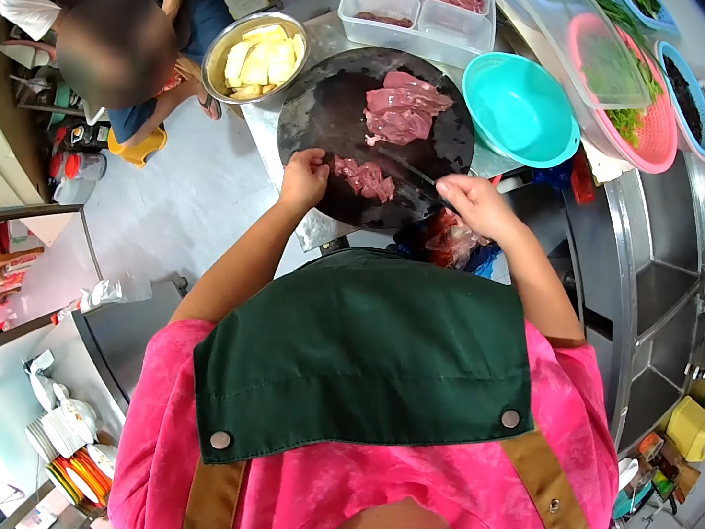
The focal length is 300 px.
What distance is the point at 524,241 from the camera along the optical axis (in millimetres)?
317

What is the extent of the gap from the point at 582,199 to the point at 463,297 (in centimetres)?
61.4

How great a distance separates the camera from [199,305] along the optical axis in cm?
29.9

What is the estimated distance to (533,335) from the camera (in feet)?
0.657

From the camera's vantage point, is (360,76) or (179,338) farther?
(360,76)

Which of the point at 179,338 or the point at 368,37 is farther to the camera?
the point at 368,37

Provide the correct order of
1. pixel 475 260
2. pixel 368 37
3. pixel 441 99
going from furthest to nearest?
1. pixel 475 260
2. pixel 368 37
3. pixel 441 99

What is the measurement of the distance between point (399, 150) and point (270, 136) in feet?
0.816

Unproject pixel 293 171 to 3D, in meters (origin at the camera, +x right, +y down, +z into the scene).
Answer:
(-0.086, -0.139, 0.417)

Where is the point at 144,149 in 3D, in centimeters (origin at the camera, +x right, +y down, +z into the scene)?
(-112.7, -65.4, 123.6)

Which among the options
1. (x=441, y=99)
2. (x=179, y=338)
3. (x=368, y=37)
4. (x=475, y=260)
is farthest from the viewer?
(x=475, y=260)

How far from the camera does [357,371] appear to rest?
0.178m

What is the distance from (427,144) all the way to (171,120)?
145.0cm

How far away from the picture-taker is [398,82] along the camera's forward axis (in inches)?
17.44

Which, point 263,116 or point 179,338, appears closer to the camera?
point 179,338

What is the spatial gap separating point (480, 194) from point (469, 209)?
24 mm

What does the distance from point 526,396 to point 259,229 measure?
0.344 m

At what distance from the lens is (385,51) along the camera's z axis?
440mm

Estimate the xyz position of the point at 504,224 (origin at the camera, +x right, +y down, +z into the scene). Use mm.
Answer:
(187, -51, 325)

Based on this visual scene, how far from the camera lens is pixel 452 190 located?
34.7 cm

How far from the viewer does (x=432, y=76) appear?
1.465 feet

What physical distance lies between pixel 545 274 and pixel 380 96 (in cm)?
37.1

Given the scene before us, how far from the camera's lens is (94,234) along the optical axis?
1.400 m
